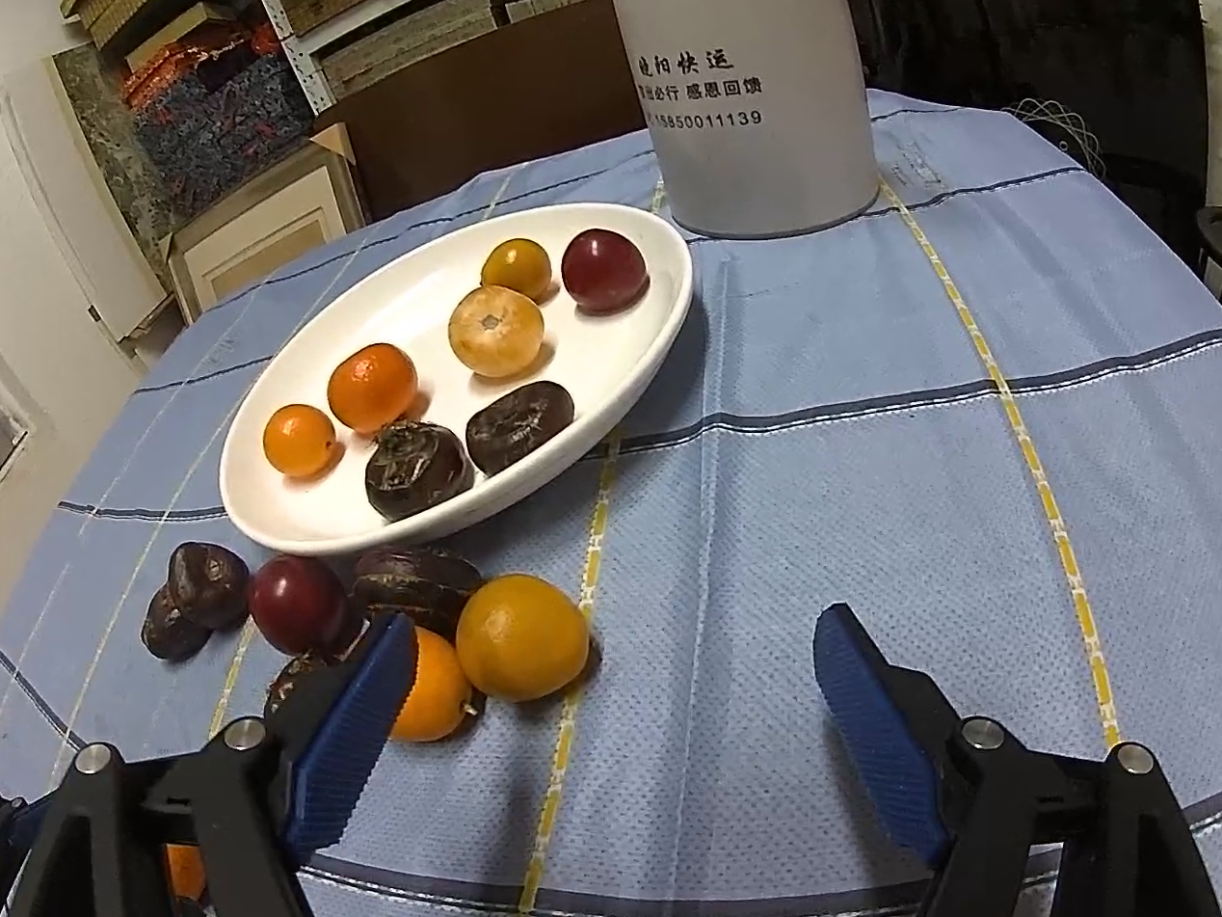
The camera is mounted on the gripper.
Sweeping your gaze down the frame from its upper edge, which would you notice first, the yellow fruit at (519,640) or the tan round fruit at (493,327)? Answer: the tan round fruit
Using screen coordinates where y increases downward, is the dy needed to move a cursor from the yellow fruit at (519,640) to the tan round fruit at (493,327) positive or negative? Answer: negative
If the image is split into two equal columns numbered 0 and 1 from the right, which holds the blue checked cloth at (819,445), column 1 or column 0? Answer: column 0
